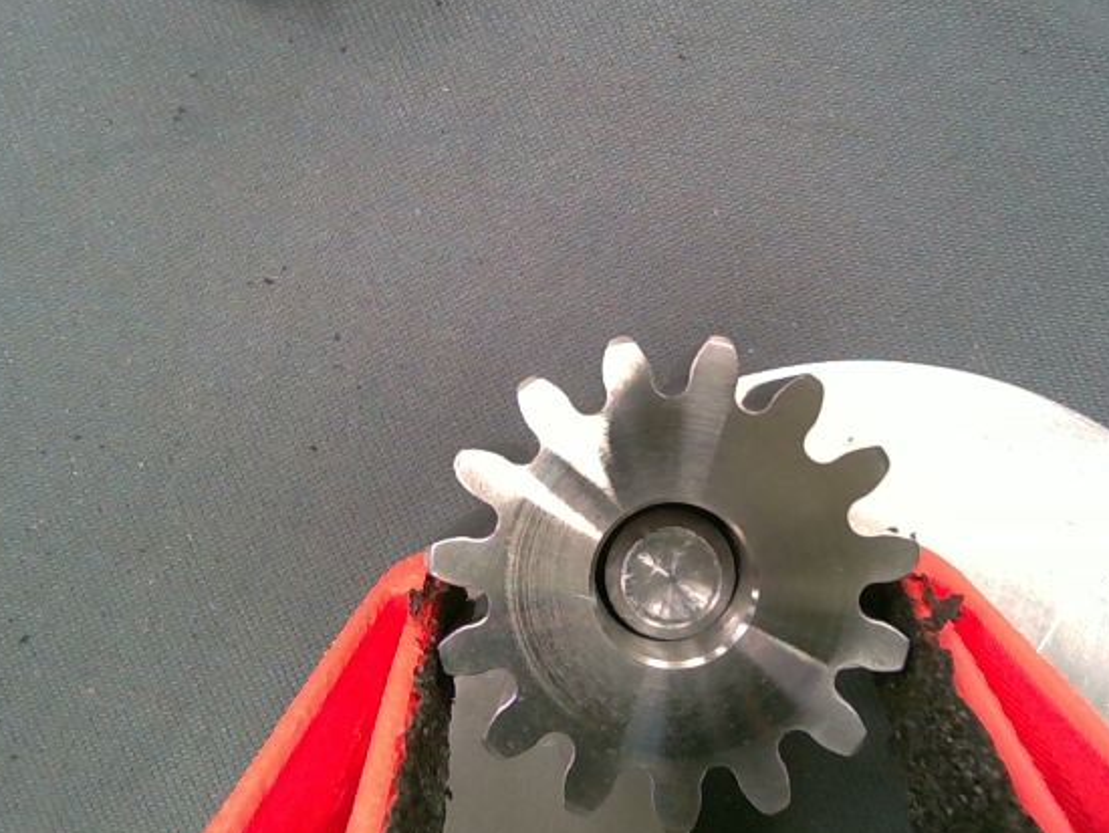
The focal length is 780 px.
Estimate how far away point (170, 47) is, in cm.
11.8
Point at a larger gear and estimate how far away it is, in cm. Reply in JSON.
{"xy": [674, 587], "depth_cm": 7.7}
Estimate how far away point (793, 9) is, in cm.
11.9
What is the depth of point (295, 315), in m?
0.117
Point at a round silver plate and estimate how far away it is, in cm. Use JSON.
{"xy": [1069, 497], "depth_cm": 11.0}
